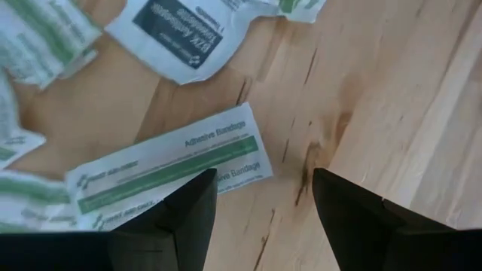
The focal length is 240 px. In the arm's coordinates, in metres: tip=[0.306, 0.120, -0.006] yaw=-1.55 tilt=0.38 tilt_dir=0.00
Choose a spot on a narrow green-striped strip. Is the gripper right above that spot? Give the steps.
Narrow green-striped strip: pixel (243, 147)
Where the gripper would land: (268, 175)
Gap right in the image ≈ -0.012 m
Gap up in the image ≈ 0.012 m
Image right, in the arm's axes = (cos(yaw), sin(yaw)) = (cos(-1.55), sin(-1.55)) = (0.021, -1.000)
Image up, in the arm's axes = (-sin(yaw), cos(yaw)) = (1.000, 0.021)
Move = gap right × image right + gap up × image up = -0.012 × (0.021, -1.000) + 0.012 × (1.000, 0.021) = (0.012, 0.012) m
Goal = tip + move = (0.306, 0.120) + (0.012, 0.012) = (0.318, 0.132) m
Distance to move = √(0.012² + 0.012²) = 0.017 m
Lined up (within 0.02 m)? 0.017 < 0.02, so yes
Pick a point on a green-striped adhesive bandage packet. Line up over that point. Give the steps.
Green-striped adhesive bandage packet: pixel (117, 185)
Where the gripper would land: (268, 175)
Gap right in the image ≈ -0.067 m
Gap up in the image ≈ -0.005 m
Image right, in the arm's axes = (cos(yaw), sin(yaw)) = (cos(-1.55), sin(-1.55)) = (0.021, -1.000)
Image up, in the arm's axes = (-sin(yaw), cos(yaw)) = (1.000, 0.021)
Move = gap right × image right + gap up × image up = -0.067 × (0.021, -1.000) + (-0.005) × (1.000, 0.021) = (-0.006, 0.067) m
Goal = tip + move = (0.306, 0.120) + (-0.006, 0.067) = (0.300, 0.187) m
Distance to move = √((-0.006)² + 0.067²) = 0.067 m
Lined up to begin with (within 0.02 m)? 0.067 ≥ 0.02, so no
